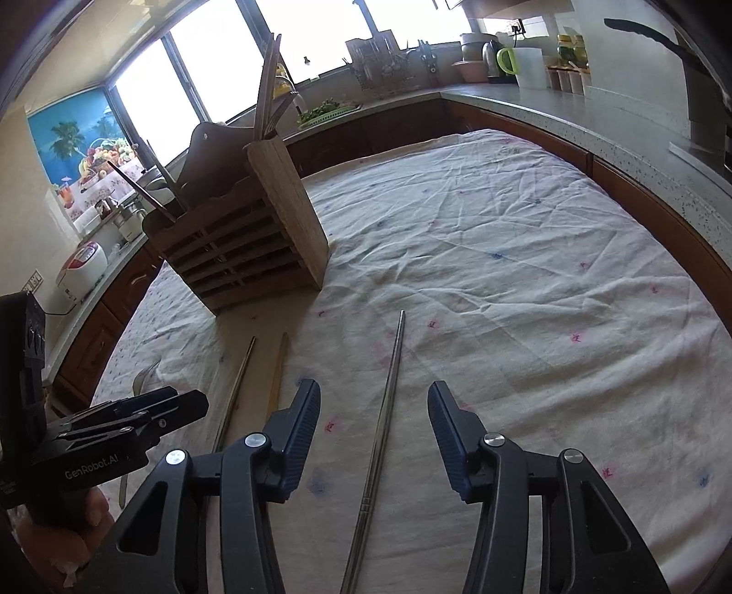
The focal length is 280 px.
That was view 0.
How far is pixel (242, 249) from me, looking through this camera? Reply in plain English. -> I'd say 22 cm.
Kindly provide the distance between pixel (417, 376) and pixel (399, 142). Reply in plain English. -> 117 cm
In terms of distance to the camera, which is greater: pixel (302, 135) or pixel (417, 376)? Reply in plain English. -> Pixel (302, 135), by depth.
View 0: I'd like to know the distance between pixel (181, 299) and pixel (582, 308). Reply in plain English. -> 46 cm or so.
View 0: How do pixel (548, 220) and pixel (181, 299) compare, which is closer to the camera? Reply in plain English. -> The closer one is pixel (548, 220).
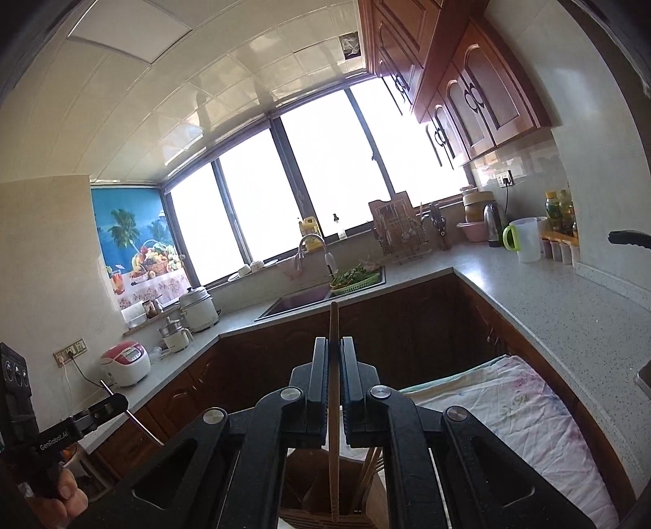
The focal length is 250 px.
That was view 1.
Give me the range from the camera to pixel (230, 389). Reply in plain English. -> Around 139 cm.
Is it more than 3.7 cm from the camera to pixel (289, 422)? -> yes
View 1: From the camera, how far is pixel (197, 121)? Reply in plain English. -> Maybe 143 cm.
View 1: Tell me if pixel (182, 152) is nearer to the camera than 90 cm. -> no
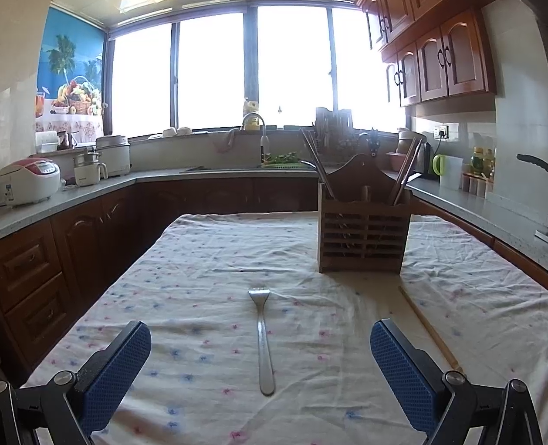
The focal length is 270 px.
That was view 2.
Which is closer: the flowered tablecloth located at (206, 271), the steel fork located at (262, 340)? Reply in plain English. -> I'd say the steel fork.
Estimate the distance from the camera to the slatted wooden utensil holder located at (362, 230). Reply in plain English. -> Somewhere near 39 cm.
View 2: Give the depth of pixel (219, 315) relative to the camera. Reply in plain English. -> It's about 30 cm away.
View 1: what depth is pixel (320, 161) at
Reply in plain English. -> Looks like 182 cm.
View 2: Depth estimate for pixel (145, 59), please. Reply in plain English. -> Maybe 188 cm.
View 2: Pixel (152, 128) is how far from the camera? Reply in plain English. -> Roughly 206 cm from the viewpoint.
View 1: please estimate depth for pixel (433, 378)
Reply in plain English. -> The camera is 126 cm from pixel (433, 378).
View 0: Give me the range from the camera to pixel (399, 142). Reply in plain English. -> Somewhere near 104 cm.
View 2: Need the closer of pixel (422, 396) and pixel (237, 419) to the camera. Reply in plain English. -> Pixel (422, 396) is the nearer one.
